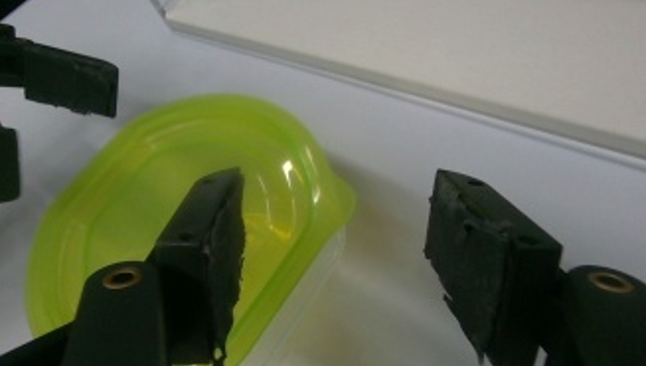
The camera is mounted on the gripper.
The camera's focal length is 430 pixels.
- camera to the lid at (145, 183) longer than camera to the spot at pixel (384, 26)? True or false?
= False
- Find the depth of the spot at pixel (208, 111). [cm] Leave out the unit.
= 15.6
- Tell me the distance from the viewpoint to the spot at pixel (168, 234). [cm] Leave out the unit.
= 7.2
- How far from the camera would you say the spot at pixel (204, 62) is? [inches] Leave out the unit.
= 11.1
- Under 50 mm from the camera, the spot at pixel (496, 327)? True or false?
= False
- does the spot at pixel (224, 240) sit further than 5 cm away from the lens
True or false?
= True
